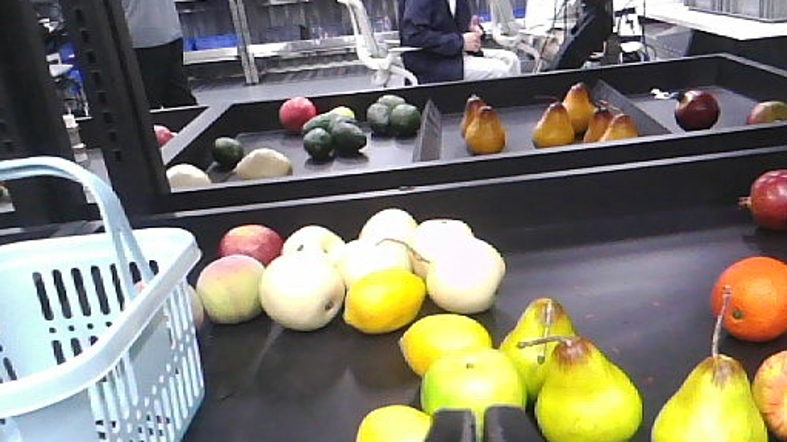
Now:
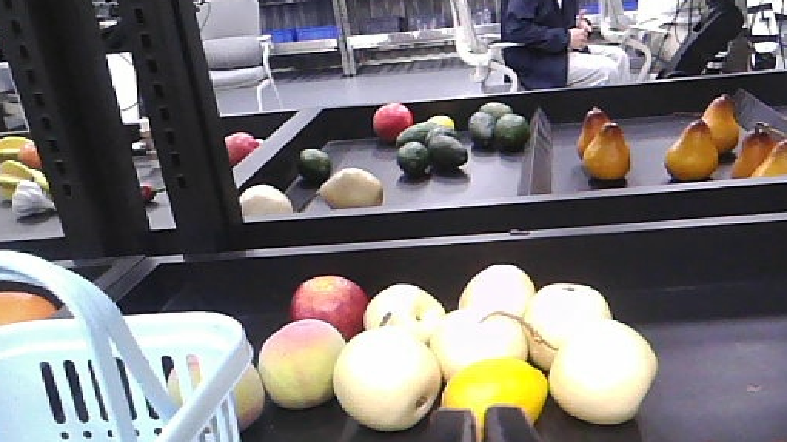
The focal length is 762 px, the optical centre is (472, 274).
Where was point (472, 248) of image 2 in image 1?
[368, 201]
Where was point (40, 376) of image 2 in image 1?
[33, 283]
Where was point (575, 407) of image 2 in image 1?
[445, 302]
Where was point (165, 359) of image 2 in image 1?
[132, 265]
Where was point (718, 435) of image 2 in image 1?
hidden
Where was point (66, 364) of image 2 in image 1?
[54, 272]
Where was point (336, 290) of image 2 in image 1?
[257, 234]
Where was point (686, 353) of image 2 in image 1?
[538, 269]
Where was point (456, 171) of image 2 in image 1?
[357, 153]
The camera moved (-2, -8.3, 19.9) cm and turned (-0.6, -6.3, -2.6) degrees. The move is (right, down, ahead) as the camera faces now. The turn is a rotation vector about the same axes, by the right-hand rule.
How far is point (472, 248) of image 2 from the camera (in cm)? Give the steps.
In image 1: (368, 201)
Lens distortion: small
Without the rotation = (368, 201) rotated by (0.6, 6.3, 2.6) degrees = (456, 191)
Disparity in y = 191 - 248 = -57 px
Pixels from centre = 191 - 274 = -83 px
Depth = (focal length * move down - pixels from centre * move ahead) / disparity = (762 * (-8.3) - (-83) * 19.9) / (-57) = (-6324.6 - (-1651.7)) / (-57) = -4672.9 / (-57) = 82.0 cm
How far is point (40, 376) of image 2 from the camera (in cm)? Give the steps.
In image 1: (33, 283)
Lens distortion: small
Without the rotation = (33, 283) rotated by (0.6, 6.3, 2.6) degrees = (139, 258)
Disparity in y = 258 - 376 = -118 px
Pixels from centre = 258 - 274 = -16 px
Depth = (focal length * move down - pixels from centre * move ahead) / disparity = (762 * (-8.3) - (-16) * 19.9) / (-118) = (-6324.6 - (-318.4)) / (-118) = -6006.2 / (-118) = 50.9 cm
